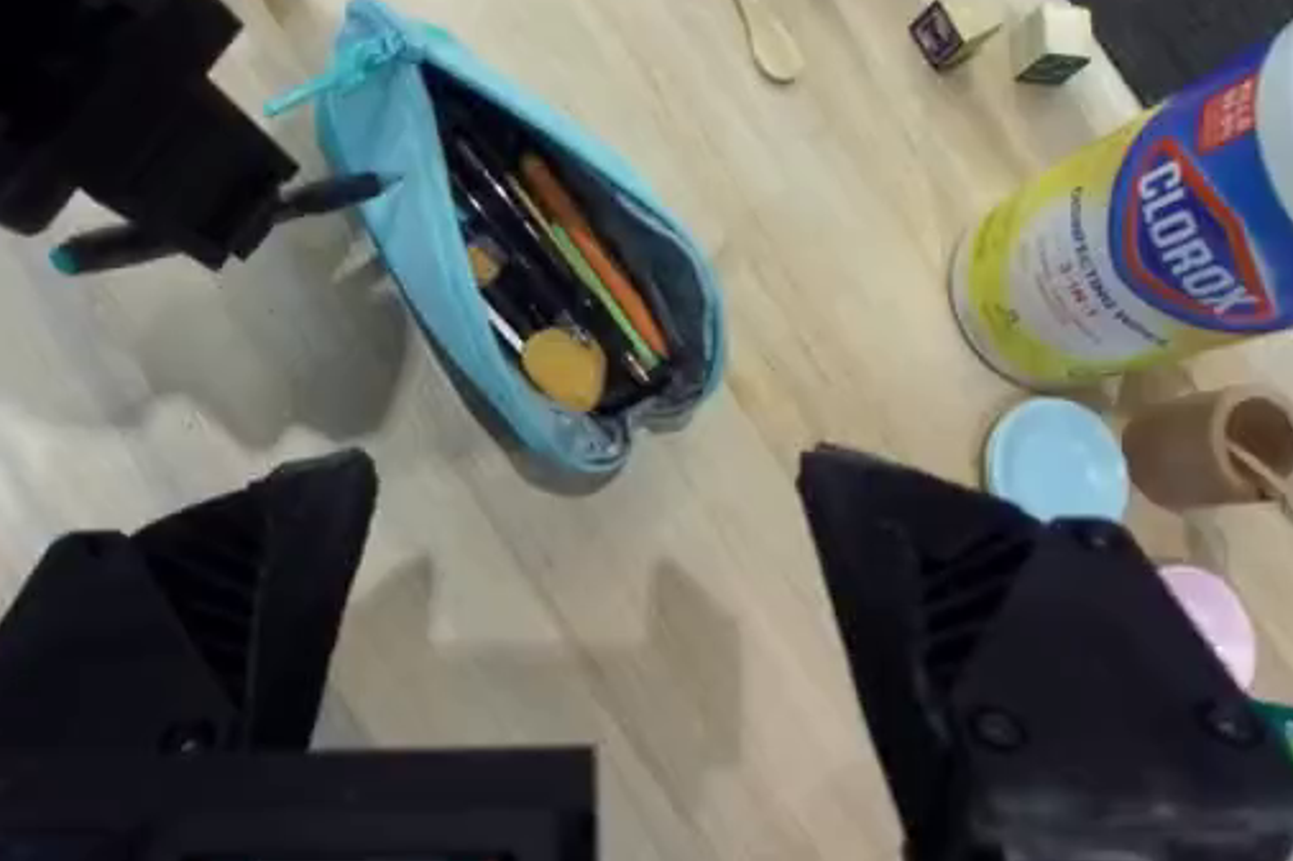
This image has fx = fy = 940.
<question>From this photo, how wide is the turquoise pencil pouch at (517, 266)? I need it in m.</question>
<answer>0.104</answer>
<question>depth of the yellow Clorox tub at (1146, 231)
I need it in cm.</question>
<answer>37.0</answer>
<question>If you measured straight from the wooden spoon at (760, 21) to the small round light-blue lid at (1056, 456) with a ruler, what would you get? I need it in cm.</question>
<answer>27.8</answer>
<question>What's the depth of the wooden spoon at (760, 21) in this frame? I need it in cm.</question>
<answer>50.4</answer>
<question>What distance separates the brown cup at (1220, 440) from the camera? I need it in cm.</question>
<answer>45.2</answer>
